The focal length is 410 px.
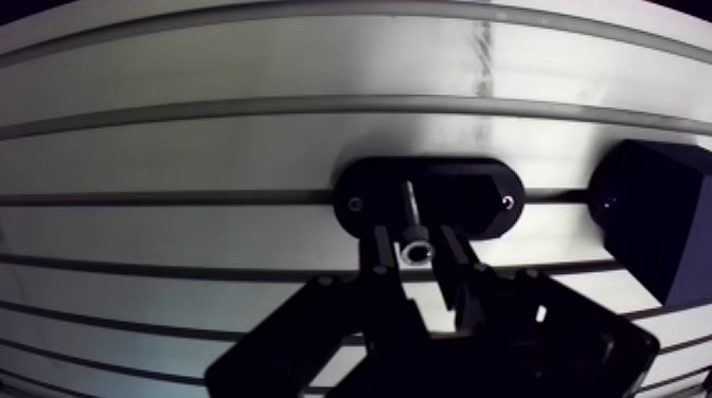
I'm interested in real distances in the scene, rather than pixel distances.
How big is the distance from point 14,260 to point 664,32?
49.3 centimetres

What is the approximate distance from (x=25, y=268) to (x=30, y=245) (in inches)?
1.06

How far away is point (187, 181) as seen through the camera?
0.713ft

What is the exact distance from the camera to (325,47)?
0.19 metres

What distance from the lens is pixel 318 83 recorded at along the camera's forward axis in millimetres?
197

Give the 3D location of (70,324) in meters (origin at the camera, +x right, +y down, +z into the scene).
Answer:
(-0.218, 0.098, 0.265)

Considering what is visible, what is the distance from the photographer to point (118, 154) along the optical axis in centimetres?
21.2

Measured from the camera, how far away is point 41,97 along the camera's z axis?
199mm

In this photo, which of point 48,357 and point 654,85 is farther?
point 48,357

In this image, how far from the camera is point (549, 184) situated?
213 millimetres

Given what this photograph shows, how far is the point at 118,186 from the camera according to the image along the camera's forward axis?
0.22 meters

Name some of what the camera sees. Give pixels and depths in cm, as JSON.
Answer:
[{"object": "black oval holder plate", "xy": [466, 196], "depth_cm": 20.3}]

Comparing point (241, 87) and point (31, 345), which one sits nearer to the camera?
point (241, 87)

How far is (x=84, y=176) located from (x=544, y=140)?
274mm

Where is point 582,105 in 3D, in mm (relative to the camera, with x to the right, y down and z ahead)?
(137, -55, 196)

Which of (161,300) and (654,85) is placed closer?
(654,85)

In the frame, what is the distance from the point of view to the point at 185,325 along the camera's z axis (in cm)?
25.6

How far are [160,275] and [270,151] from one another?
0.12m
